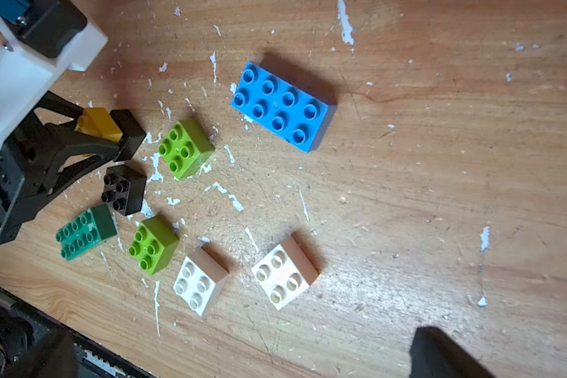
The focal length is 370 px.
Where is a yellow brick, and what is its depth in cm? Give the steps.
Location: (96, 121)
Endpoints: (80, 116), (119, 128)
Size in pixels = √((119 - 80)² + (128 - 116)²) = 41 px
Actual size ≈ 3.3 cm
Depth = focal length · actual size / size in pixels = 370 · 3.3 / 41 = 29.8 cm
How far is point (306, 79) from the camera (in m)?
0.247
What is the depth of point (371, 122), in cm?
22.7
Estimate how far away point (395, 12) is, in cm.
21.5
